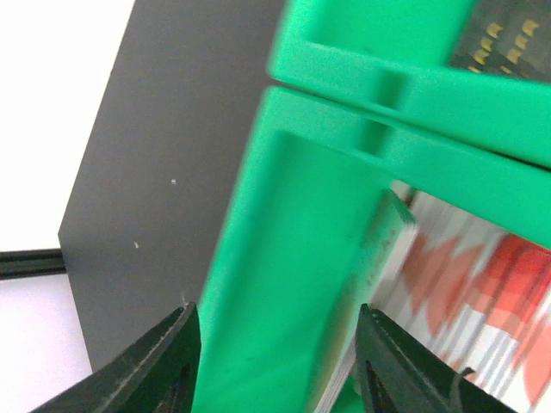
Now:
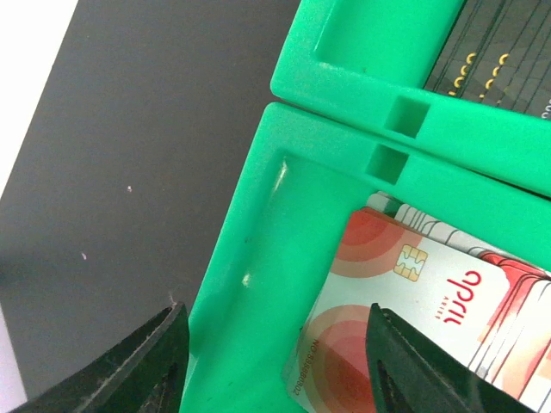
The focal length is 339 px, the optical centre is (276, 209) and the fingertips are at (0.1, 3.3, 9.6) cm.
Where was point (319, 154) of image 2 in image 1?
[312, 132]
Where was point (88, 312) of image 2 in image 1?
[140, 296]
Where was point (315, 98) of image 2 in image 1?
[307, 78]
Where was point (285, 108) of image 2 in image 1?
[280, 90]
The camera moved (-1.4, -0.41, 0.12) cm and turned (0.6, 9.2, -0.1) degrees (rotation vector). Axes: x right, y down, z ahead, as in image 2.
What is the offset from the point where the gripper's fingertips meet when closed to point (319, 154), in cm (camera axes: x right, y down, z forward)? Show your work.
Match in image 1: (312, 132)
Lens distortion: small
Without the rotation = (312, 132) rotated by (-0.6, -9.2, 0.1) degrees = (258, 136)
Disparity in x = 258 - 319 = -61 px
Pixels from centre = 258 - 276 = -18 px
Depth = (focal length · move right - pixels from centre · move ahead) / disparity = (339 · (-1.4) - (-18) · 0.12) / (-61) = (-474.6 - (-2.16)) / (-61) = -472.44 / (-61) = 7.7 cm
Right of the camera = (x - centre x) · depth / focal length = (319 - 276) · 7.7 / 339 = 1.0 cm
Down from the camera = (y - centre y) · depth / focal length = (154 - 209) · 7.7 / 339 = -1.2 cm
Offset = (right, down, depth) - fingertips = (1.0, -1.2, 7.7) - (0.1, 3.3, 9.6) = (0.9, -4.5, -1.9) cm
Would closing now pinch that exact spot? no
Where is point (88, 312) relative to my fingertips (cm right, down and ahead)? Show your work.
Match in image 1: (140, 296)
Lens distortion: small, but there's too little parallax to triangulate reliably
Depth by eye ≈ 28.1 cm
Right of the camera ≈ -15.8 cm
Down from the camera ≈ 8.7 cm
Offset = (right, down, depth) - fingertips = (-15.8, 8.7, 28.1) - (0.1, 3.3, 9.6) = (-15.9, 5.4, 18.5) cm
Would closing now pinch that exact spot? no
